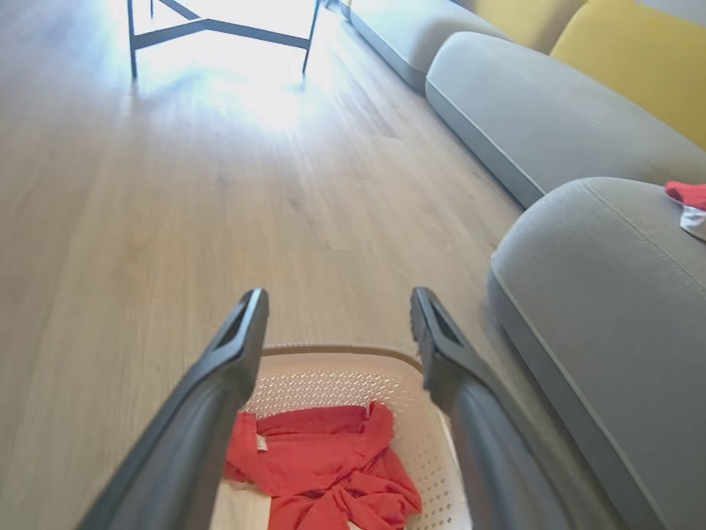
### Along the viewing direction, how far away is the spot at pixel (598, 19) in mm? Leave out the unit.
1485

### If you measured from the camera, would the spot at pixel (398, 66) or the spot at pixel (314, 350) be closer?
spot at pixel (314, 350)

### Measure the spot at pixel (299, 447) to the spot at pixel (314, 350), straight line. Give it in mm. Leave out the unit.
136

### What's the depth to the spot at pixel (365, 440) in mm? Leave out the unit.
491

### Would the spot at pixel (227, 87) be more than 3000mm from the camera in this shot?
no

